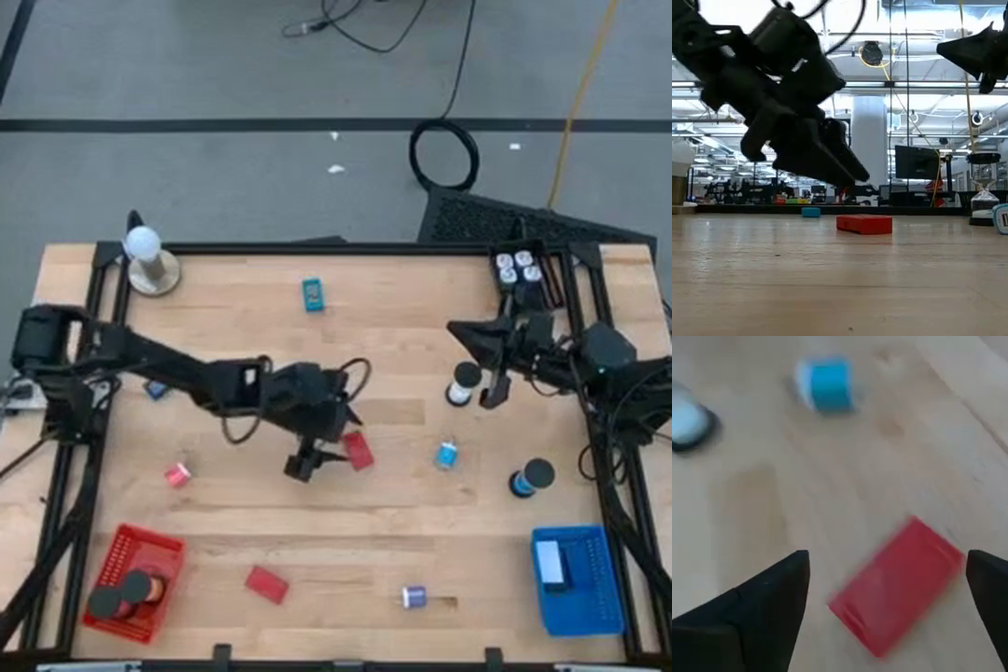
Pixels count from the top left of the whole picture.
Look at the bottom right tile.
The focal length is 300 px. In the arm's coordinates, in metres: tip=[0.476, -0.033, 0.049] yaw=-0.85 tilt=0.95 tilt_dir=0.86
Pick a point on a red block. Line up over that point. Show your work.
Red block: at (895, 584)
Spot straight below the gripper: (894, 588)
Gap right in the picture: about 0.000 m
Gap up in the picture: about 0.003 m
Picture right, in the arm's axes = (cos(yaw), sin(yaw)) = (cos(-0.85), sin(-0.85)) = (0.660, -0.751)
Picture up, in the arm's axes = (-sin(yaw), cos(yaw)) = (0.751, 0.660)
Move = gap right * picture right + gap up * picture up = 0.000 * (0.660, -0.751) + 0.003 * (0.751, 0.660) = (0.002, 0.002) m
Target = tip + move = (0.476, -0.033) + (0.002, 0.002) = (0.478, -0.031) m
Length of the move = sqrt(0.002^2 + 0.002^2) = 0.003 m
Already lined up (within 0.02 m)? 0.003 < 0.02, so yes
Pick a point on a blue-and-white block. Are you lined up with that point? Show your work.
Blue-and-white block: at (826, 385)
Spot straight below the gripper: (894, 588)
Gap right in the picture: about -0.036 m
Gap up in the picture: about 0.135 m
Picture right, in the arm's axes = (cos(yaw), sin(yaw)) = (cos(-0.85), sin(-0.85)) = (0.660, -0.751)
Picture up, in the arm's axes = (-sin(yaw), cos(yaw)) = (0.751, 0.660)
Move = gap right * picture right + gap up * picture up = -0.036 * (0.660, -0.751) + 0.135 * (0.751, 0.660) = (0.078, 0.116) m
Target = tip + move = (0.476, -0.033) + (0.078, 0.116) = (0.554, 0.083) m
Length of the move = sqrt(0.078^2 + 0.116^2) = 0.140 m
Lined up (within 0.02 m)? 0.140 >= 0.02, so no
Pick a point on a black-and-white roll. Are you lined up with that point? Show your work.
Black-and-white roll: at (681, 423)
Spot straight below the gripper: (894, 588)
Gap right in the picture: about -0.148 m
Gap up in the picture: about 0.129 m
Picture right, in the arm's axes = (cos(yaw), sin(yaw)) = (cos(-0.85), sin(-0.85)) = (0.660, -0.751)
Picture up, in the arm's axes = (-sin(yaw), cos(yaw)) = (0.751, 0.660)
Move = gap right * picture right + gap up * picture up = -0.148 * (0.660, -0.751) + 0.129 * (0.751, 0.660) = (-0.001, 0.196) m
Target = tip + move = (0.476, -0.033) + (-0.001, 0.196) = (0.475, 0.163) m
Length of the move = sqrt((-0.001)^2 + 0.196^2) = 0.196 m
Lined up (within 0.02 m)? 0.196 >= 0.02, so no
